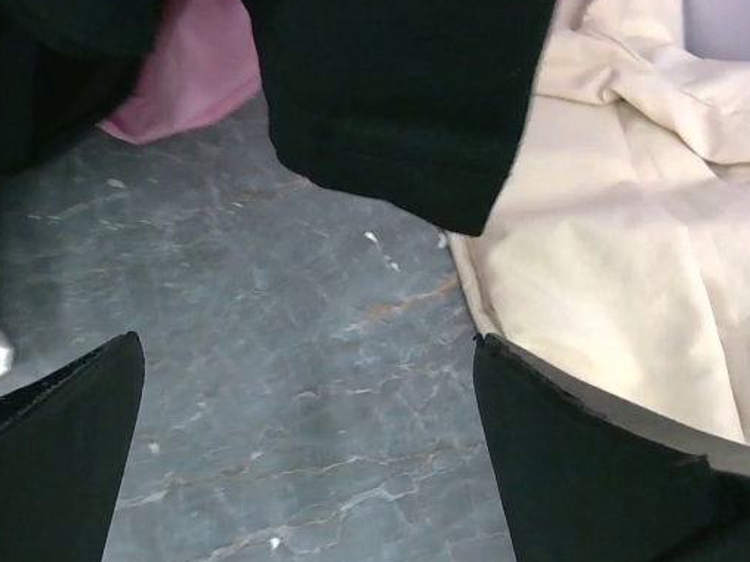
In the gripper's forward direction, the gap from the tips to the beige garment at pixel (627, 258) measures 13cm.
The TCP must translate sideways to align with the beige garment, by 18cm to the right.
